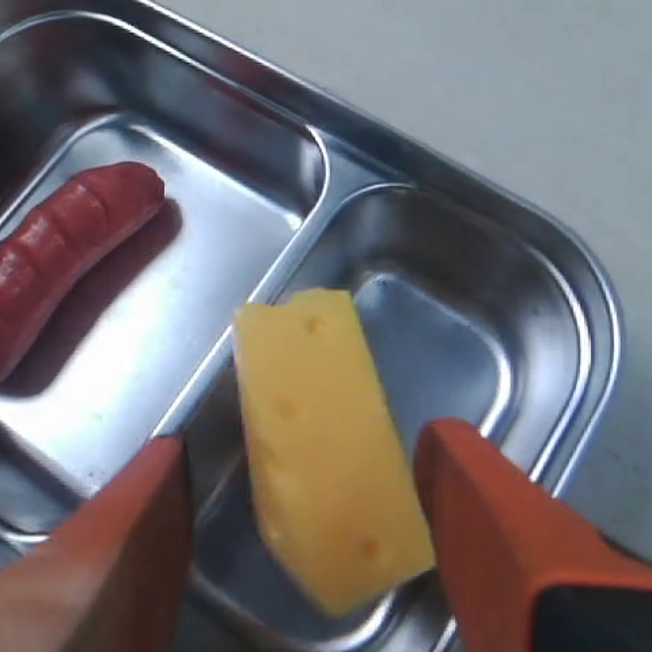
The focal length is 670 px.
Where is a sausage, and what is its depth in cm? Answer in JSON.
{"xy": [105, 204], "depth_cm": 22.7}
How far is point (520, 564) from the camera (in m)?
0.076
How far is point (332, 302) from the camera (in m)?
0.145
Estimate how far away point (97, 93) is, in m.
0.255
